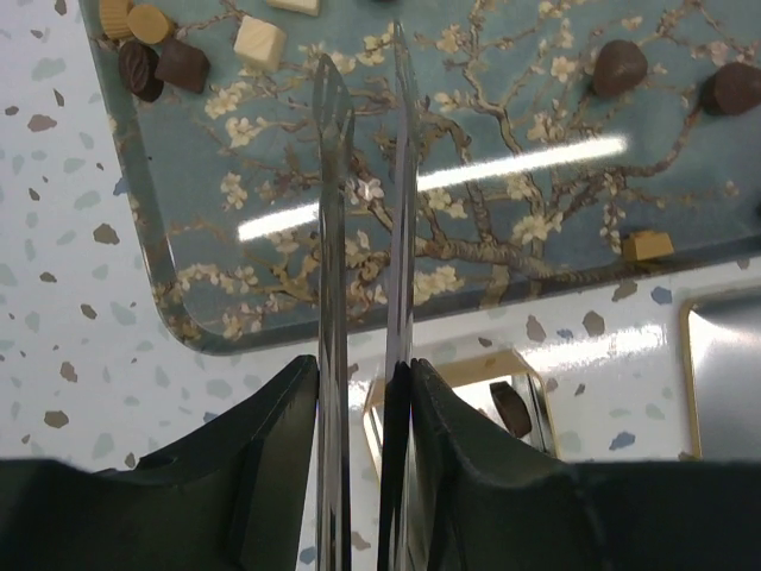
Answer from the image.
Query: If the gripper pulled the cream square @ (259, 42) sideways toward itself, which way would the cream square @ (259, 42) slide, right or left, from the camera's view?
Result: right
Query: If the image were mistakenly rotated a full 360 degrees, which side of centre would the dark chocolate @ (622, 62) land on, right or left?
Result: right
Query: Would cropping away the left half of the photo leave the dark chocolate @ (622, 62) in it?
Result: yes
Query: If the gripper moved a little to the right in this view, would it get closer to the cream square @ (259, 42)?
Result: no
